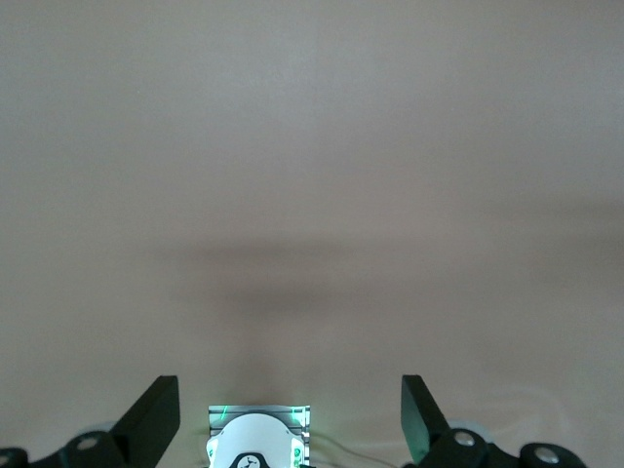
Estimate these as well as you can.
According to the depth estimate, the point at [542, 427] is 77.8 cm from the camera.
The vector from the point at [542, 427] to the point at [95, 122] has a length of 101.5 cm.
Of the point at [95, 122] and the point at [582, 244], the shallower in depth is the point at [95, 122].
